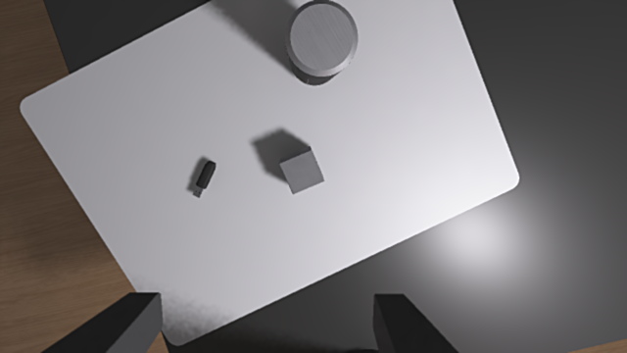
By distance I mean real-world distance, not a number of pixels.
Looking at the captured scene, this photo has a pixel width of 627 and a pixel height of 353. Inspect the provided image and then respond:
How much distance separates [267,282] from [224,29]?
0.289 meters

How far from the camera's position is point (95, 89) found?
38.9 centimetres

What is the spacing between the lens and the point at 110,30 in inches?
14.94

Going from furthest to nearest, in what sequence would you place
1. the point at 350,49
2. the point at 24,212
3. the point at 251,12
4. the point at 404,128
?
the point at 24,212
the point at 404,128
the point at 251,12
the point at 350,49

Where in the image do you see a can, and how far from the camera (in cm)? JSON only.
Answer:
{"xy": [320, 41], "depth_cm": 26.1}

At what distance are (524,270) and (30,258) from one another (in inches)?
51.90

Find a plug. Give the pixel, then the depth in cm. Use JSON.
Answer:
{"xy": [205, 177], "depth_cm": 40.1}

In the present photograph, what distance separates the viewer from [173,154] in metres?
0.405

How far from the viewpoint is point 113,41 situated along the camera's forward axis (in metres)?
0.381

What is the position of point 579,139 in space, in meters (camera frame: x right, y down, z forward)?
(0.306, -0.042, 0.421)

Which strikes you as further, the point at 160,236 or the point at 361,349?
the point at 361,349

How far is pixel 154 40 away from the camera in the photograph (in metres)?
0.382

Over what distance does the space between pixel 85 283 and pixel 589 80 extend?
133.3 centimetres

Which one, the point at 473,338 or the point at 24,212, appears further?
the point at 24,212

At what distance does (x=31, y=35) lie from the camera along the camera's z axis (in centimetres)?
100.2

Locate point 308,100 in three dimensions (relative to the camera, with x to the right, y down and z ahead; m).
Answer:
(-0.006, -0.083, 0.400)

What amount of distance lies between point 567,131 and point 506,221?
4.81 inches

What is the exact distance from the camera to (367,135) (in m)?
0.410

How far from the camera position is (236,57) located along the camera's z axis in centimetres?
38.8

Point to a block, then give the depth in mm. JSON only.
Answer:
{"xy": [301, 170], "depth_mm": 377}
